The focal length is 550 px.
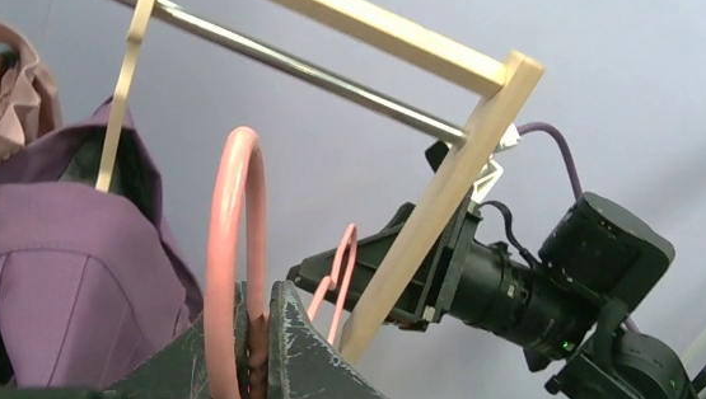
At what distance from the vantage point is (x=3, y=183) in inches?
10.89

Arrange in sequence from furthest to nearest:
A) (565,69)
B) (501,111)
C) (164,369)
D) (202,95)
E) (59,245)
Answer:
(202,95), (565,69), (501,111), (59,245), (164,369)

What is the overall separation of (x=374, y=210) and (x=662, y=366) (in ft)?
1.459

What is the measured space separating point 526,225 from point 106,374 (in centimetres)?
64.0

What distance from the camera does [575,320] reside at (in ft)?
1.306

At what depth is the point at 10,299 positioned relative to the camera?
21.9 cm

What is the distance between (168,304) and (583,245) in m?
0.266

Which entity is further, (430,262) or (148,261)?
(430,262)

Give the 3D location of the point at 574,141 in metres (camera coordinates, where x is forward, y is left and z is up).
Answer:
(0.721, -0.274, 0.072)

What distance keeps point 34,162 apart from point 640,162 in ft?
2.221

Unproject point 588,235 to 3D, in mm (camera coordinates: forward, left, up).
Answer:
(371, -150, -24)

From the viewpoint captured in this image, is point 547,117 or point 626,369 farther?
point 547,117

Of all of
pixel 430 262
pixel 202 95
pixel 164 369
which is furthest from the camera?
pixel 202 95

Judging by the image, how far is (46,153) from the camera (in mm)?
296

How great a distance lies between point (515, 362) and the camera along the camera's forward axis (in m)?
0.783

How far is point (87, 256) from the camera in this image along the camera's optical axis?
233 mm

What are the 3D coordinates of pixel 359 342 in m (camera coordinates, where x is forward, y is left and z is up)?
(0.328, -0.002, -0.085)

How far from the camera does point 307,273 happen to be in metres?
0.358

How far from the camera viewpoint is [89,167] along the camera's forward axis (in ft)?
1.081

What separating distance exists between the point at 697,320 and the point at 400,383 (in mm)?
401

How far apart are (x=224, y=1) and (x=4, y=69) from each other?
0.442 m

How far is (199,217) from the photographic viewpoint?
85.6 centimetres

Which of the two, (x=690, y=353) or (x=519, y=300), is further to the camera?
(x=690, y=353)
